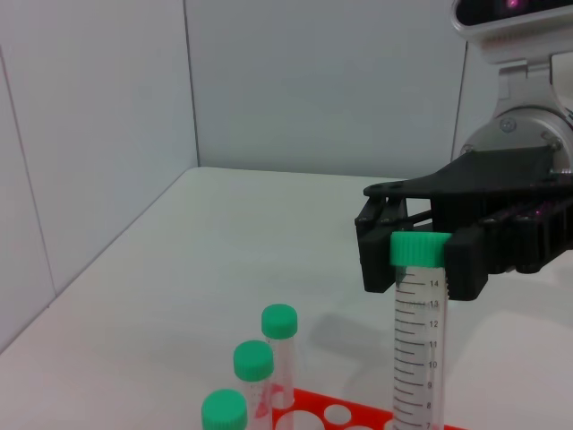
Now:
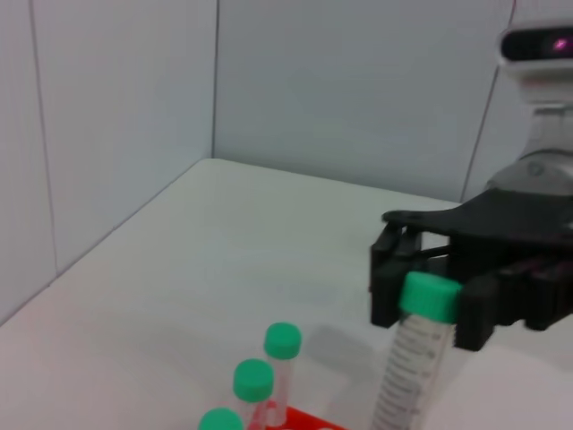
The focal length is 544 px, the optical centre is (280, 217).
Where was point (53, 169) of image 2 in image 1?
[38, 190]
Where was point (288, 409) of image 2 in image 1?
[295, 391]
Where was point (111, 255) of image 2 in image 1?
[107, 271]
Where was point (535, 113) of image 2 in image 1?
[500, 73]
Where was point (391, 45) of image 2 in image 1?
[361, 33]
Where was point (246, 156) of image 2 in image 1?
[233, 161]
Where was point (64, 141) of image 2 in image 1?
[46, 162]
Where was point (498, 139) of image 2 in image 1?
[478, 113]
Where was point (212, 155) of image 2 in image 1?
[198, 164]
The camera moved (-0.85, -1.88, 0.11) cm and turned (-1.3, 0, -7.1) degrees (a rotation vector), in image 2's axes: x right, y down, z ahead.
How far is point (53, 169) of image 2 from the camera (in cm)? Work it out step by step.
In image 1: (38, 190)
Lens distortion: small
Without the rotation = (38, 190) rotated by (1.3, 0, 7.1) degrees = (43, 148)
Disparity in y = 148 - 169 = -21 px
Pixels from centre = 148 - 217 = -69 px
Depth = (focal length × move down - pixels from centre × move ahead) / disparity = (544 × (-1.88) - (-69) × 0.11) / (-21) = (-1022.72 - (-7.59)) / (-21) = -1015.13 / (-21) = 48.3 cm
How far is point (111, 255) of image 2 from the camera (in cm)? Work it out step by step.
In image 1: (107, 271)
Lens distortion: small
Without the rotation = (107, 271) rotated by (1.3, 0, 7.1) degrees = (103, 237)
Disparity in y = 237 - 255 = -18 px
Pixels from centre = 237 - 217 = 20 px
Depth = (focal length × move down - pixels from centre × move ahead) / disparity = (544 × (-1.88) - 20 × 0.11) / (-18) = (-1022.72 - 2.2) / (-18) = -1024.92 / (-18) = 56.9 cm
